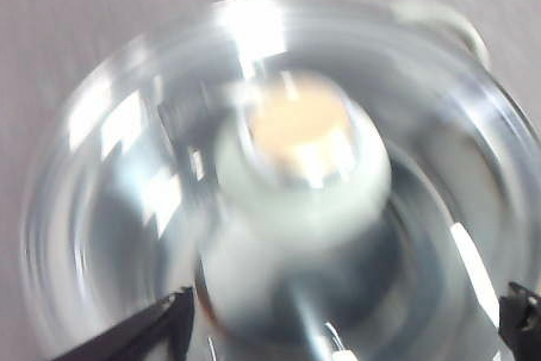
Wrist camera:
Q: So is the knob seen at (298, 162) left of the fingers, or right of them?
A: Left
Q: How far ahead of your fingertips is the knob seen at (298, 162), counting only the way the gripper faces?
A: 7.0cm
